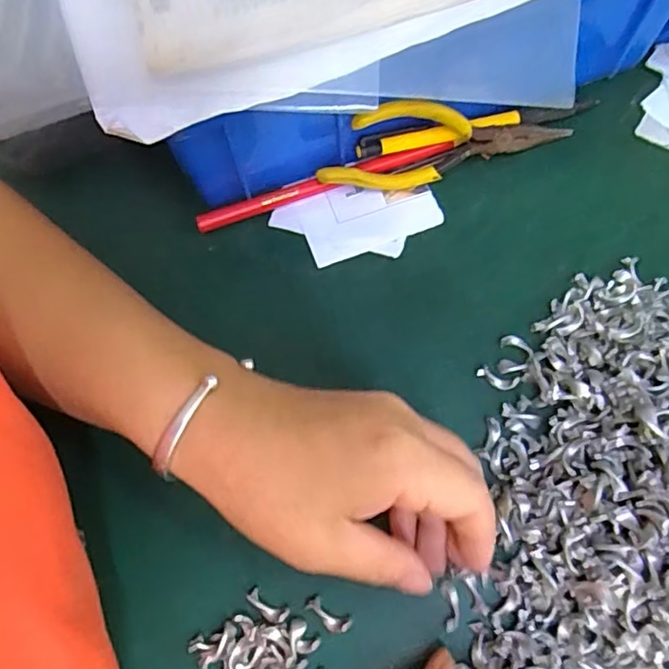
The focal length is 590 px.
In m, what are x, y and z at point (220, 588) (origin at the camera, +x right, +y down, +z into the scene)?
(-0.052, 0.115, 0.266)

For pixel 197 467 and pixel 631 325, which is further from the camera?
pixel 631 325

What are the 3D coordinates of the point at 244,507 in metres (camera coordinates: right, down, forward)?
(-0.032, 0.062, 0.208)

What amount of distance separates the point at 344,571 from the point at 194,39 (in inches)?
8.77

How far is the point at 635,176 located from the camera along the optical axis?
0.32 m

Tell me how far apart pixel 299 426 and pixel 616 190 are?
229mm

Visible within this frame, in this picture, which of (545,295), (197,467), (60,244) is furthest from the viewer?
(545,295)

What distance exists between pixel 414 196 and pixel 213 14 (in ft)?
0.45

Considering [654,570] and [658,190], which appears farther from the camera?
[658,190]

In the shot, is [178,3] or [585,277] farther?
[585,277]

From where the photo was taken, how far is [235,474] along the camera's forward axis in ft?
0.67

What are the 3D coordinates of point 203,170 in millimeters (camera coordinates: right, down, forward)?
(-69, -87, 308)

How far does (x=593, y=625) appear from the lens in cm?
23.8

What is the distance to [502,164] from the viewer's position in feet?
1.08

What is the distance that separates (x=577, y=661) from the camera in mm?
241

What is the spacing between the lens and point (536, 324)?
29.3 cm

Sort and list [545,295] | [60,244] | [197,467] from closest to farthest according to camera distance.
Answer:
1. [197,467]
2. [60,244]
3. [545,295]

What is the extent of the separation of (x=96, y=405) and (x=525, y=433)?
0.19 meters

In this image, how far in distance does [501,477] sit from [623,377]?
0.231 feet

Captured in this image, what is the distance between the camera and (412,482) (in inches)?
8.05

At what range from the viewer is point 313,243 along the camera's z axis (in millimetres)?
320

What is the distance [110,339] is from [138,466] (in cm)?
8.2

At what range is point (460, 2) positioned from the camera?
0.799 ft
